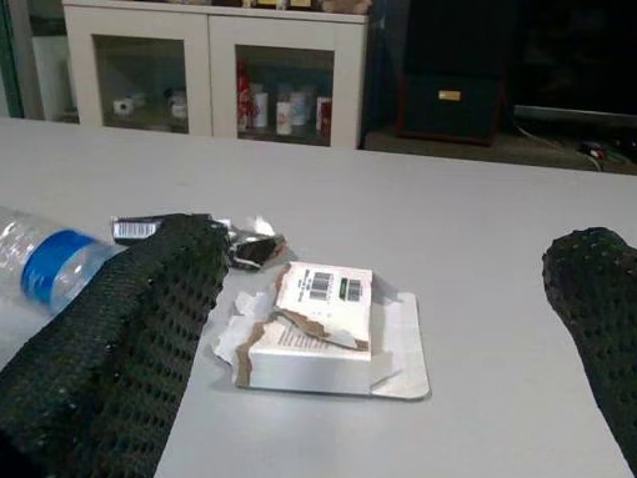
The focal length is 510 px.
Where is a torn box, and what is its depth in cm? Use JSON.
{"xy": [291, 340], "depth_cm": 26.7}
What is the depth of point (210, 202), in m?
0.489
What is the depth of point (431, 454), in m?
0.225
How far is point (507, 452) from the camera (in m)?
0.228
